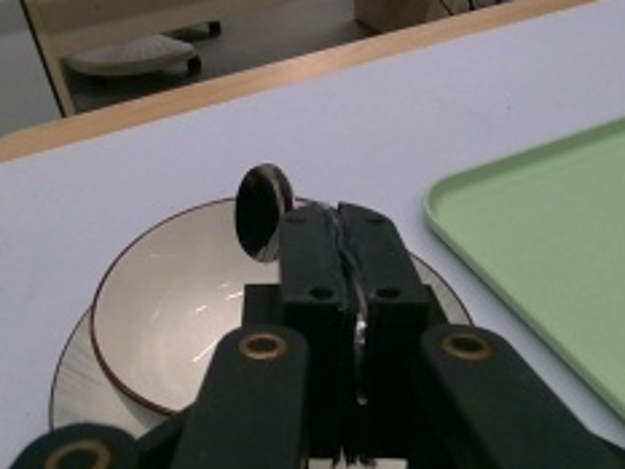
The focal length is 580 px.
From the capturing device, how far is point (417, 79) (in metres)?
0.50

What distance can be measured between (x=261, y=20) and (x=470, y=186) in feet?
6.68

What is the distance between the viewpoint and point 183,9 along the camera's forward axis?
4.680 feet

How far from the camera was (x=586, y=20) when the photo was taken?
575 millimetres

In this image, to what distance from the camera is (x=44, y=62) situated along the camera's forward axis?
132.2 centimetres

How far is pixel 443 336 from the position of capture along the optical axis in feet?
0.25

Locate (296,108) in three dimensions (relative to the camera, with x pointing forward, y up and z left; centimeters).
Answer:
(47.1, 10.2, 1.4)

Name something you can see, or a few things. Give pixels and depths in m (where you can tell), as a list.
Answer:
- metal spoon (264,213)
- white bowl (164,301): 0.244 m

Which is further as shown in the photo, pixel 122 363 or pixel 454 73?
pixel 454 73

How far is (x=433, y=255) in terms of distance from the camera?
330 millimetres

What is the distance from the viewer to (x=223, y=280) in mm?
258

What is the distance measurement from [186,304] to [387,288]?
0.18 metres

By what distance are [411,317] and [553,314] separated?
0.23 metres

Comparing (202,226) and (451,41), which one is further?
(451,41)

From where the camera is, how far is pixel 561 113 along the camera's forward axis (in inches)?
17.40

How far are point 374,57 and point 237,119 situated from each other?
0.19 meters

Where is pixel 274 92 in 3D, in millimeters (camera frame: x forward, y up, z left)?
(495, 122, 33)

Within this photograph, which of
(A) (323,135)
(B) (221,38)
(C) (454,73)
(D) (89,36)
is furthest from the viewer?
(B) (221,38)
